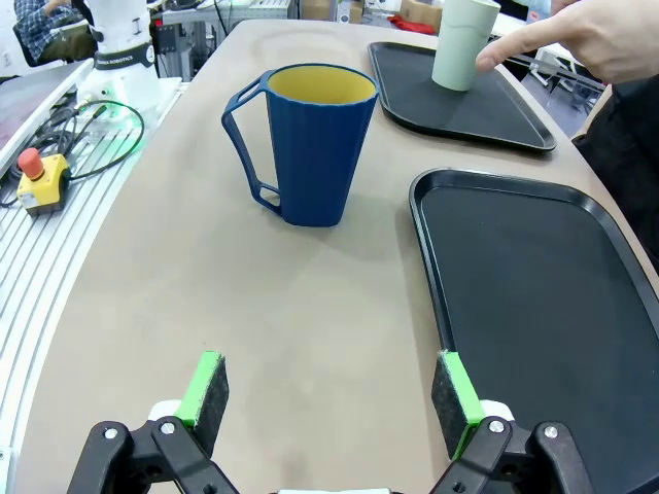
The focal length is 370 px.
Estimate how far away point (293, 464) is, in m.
0.19
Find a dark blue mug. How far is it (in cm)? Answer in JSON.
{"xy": [314, 145], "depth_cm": 23.8}
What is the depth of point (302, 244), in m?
0.30
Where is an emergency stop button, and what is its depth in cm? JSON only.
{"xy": [38, 172], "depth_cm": 43.2}
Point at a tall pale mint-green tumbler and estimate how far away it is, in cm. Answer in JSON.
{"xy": [464, 42], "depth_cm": 46.9}
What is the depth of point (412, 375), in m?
0.23
